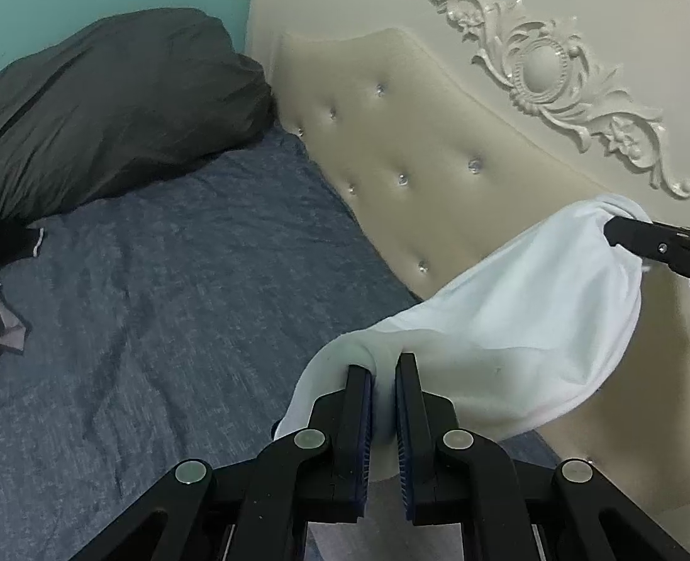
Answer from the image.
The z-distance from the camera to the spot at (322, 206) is 0.66 m.
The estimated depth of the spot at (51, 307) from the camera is 0.46 m.
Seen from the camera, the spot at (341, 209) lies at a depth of 0.66 m.
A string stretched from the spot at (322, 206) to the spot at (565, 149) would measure 0.42 m.
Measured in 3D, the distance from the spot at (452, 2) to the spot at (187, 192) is 0.53 m.
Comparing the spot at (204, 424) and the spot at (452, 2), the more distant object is the spot at (204, 424).
